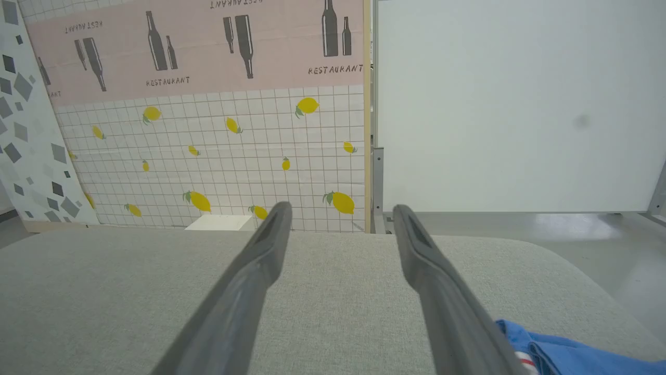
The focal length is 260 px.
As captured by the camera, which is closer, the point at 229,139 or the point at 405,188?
the point at 229,139

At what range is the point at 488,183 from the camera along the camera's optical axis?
3.475ft

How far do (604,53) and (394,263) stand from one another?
1.123 metres

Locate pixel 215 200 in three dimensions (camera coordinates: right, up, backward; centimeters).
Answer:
(-49.4, -5.7, -108.0)

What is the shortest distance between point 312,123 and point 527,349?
81.6 centimetres

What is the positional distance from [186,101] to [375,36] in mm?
720

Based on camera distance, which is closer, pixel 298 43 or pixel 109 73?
pixel 298 43

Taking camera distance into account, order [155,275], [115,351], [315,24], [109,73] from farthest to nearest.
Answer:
[109,73]
[315,24]
[155,275]
[115,351]

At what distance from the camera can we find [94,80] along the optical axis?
37.47 inches

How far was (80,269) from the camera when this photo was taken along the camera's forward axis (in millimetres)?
388

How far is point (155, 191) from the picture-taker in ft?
3.624

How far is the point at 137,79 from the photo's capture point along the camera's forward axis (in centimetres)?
92.9

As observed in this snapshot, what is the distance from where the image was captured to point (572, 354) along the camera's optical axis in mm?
197

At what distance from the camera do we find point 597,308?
0.933ft

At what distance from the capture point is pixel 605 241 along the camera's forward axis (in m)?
0.992

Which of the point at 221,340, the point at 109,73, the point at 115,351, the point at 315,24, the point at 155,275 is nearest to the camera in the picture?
the point at 221,340

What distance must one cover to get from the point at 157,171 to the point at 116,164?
198 millimetres

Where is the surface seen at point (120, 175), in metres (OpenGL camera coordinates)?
(-0.928, 0.053, -1.101)

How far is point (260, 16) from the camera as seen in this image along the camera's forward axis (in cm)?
80.7

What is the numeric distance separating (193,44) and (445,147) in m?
0.997

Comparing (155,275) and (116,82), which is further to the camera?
(116,82)

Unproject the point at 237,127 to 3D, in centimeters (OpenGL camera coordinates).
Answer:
(-35.3, 22.0, -94.9)

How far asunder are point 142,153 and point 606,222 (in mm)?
2046
